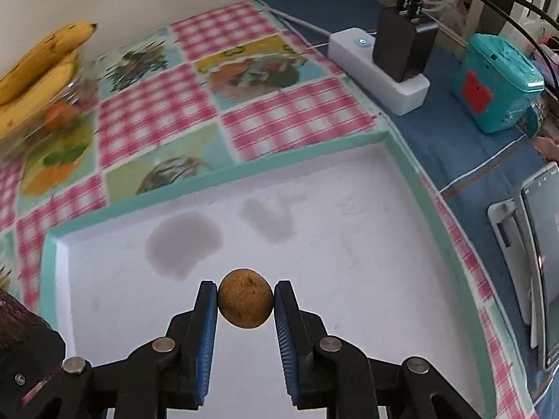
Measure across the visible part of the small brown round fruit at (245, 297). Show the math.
True size ~ 2.5 cm
Edge pixels: (245, 269), (245, 328)
Size in the image = 328 - 269 = 59 px
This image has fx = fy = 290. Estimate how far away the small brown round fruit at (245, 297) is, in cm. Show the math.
Depth = focal length * true size / size in the image = 290 * 2.5 / 59 = 12.3 cm
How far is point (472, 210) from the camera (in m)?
0.192
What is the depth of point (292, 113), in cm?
24.8
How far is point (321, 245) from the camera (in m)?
0.201
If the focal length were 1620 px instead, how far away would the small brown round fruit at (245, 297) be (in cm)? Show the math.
Depth = focal length * true size / size in the image = 1620 * 2.5 / 59 = 68.6 cm
